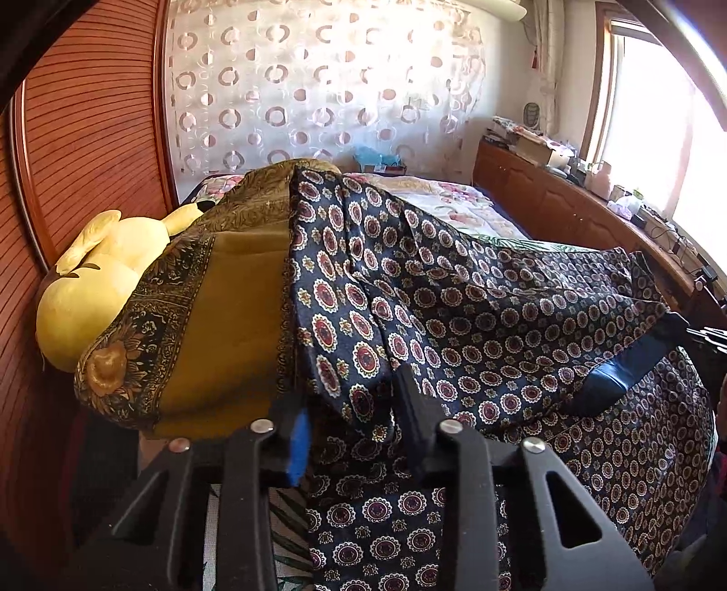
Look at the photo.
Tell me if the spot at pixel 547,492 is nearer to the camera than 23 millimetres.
no
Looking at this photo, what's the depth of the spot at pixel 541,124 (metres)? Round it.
1.37 metres
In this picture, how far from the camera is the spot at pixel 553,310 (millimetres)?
182 millimetres
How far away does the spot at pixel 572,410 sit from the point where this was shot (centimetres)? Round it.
15 centimetres
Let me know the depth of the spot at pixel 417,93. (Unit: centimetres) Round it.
143 centimetres
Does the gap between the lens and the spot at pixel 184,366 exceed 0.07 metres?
yes
